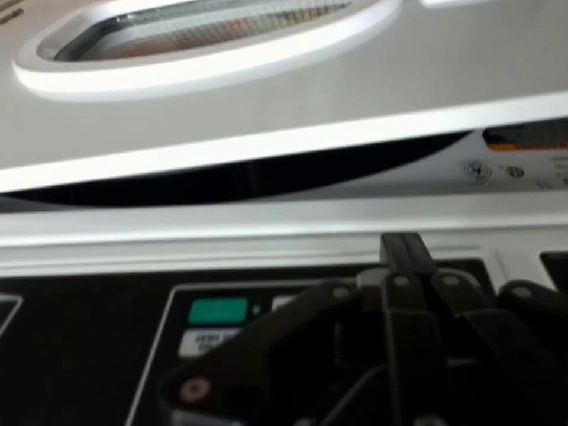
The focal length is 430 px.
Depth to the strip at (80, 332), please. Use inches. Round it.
Approximately 7 in
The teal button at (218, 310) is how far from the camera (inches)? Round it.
Approximately 7 in
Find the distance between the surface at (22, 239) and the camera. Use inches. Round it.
Approximately 9 in
